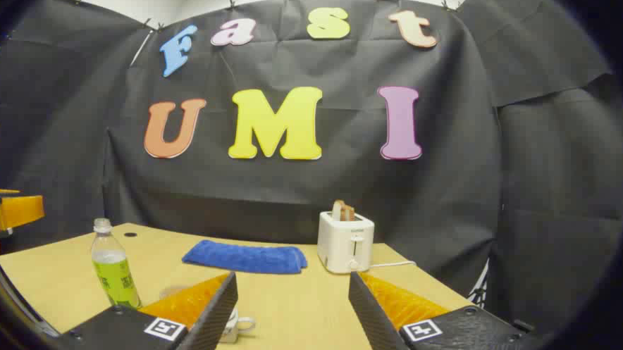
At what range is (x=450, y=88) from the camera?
0.712 metres

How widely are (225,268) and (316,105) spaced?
704 mm

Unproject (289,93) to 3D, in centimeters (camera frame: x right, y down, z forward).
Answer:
(-8.4, -36.9, 83.8)

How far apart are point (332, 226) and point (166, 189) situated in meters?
0.719

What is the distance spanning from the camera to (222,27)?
0.919m

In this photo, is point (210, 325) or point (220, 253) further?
point (220, 253)

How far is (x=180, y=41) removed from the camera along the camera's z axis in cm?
92.4

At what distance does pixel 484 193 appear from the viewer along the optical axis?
64.4 cm

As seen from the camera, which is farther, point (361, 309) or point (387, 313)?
point (361, 309)

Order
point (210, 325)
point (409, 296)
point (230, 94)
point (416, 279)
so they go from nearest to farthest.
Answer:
point (210, 325) → point (409, 296) → point (416, 279) → point (230, 94)

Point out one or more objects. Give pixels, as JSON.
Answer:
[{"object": "small white teapot", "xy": [232, 325]}]

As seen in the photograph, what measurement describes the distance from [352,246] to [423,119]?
571mm

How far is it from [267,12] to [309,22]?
0.277m

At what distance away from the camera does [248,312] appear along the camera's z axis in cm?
34.7

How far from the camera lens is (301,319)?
0.340m

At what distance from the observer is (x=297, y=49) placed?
860mm

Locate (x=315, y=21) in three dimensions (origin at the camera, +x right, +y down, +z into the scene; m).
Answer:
(0.035, -0.863, 0.872)

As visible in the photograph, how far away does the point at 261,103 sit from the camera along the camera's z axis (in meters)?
0.844
